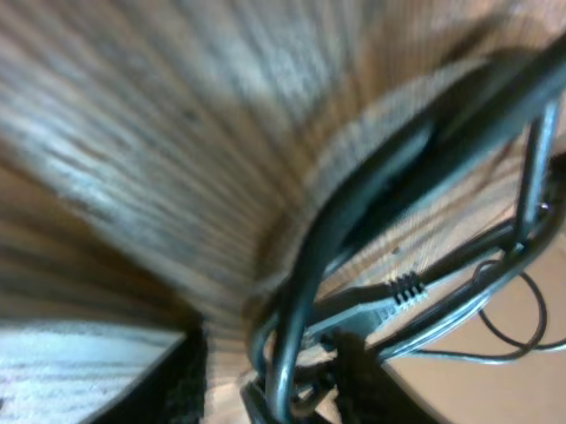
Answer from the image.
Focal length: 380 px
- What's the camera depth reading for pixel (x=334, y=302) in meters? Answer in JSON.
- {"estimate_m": 0.127}
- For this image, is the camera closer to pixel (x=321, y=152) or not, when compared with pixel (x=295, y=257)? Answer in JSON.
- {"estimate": true}
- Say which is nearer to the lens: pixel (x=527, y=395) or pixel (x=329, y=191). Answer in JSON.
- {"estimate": "pixel (x=329, y=191)"}
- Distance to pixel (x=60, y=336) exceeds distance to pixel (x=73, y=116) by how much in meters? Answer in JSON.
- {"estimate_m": 0.028}
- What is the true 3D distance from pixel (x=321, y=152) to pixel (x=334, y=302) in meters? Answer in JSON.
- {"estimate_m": 0.078}
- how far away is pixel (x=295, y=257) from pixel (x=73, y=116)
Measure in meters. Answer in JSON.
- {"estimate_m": 0.063}
